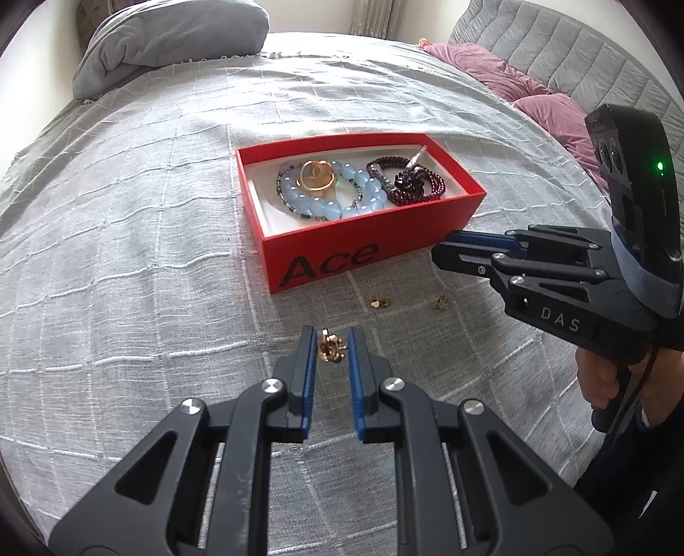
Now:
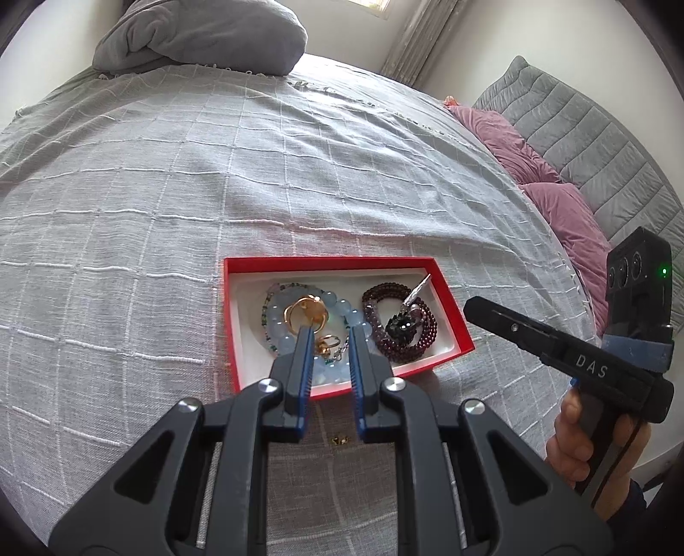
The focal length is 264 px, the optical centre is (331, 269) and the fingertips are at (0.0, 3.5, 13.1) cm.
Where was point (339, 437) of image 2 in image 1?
[378, 299]
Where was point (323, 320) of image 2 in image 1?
[332, 177]
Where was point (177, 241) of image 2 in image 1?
[194, 177]
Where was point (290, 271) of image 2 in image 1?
[296, 155]
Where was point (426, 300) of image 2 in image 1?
[428, 167]
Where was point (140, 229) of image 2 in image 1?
[158, 178]
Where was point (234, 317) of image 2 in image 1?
[252, 194]
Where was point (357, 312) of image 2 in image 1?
[363, 172]
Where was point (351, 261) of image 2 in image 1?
[350, 139]
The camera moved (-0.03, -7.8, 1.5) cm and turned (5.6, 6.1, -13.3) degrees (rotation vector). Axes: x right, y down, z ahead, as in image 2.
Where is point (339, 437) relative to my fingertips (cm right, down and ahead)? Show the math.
Same point in image 1: (378, 299)
Lens distortion: too large to triangulate
Estimated depth ≈ 16.3 cm
Right of the camera ≈ 0.6 cm
Down from the camera ≈ 12.1 cm
From the fingertips = (right, down, depth) - fingertips = (0.6, 12.1, 16.3) - (0.0, 3.5, 13.1) = (0.6, 8.6, 3.2) cm
Between the fingers? no
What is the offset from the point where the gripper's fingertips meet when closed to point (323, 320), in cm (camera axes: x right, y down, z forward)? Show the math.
Same point in image 1: (332, 177)
Lens distortion: small
Without the rotation = (332, 177) rotated by (-5.6, -6.1, 13.3) degrees = (322, 204)
Disparity in y = 204 - 320 = -116 px
Pixels from centre = 204 - 269 = -65 px
Depth = (focal length · move down - pixels from centre · move ahead) / disparity = (264 · (-7.8) - (-65) · 1.5) / (-116) = (-2059.2 - (-97.5)) / (-116) = -1961.7 / (-116) = 16.9 cm
Right of the camera = (x - centre x) · depth / focal length = (323 - 331) · 16.9 / 264 = -0.5 cm
Down from the camera = (y - centre y) · depth / focal length = (320 - 269) · 16.9 / 264 = 3.3 cm
From the fingertips = (right, down, depth) - fingertips = (-0.5, 3.3, 16.9) - (0.0, 3.5, 13.1) = (-0.5, -0.2, 3.8) cm
Between the fingers? no
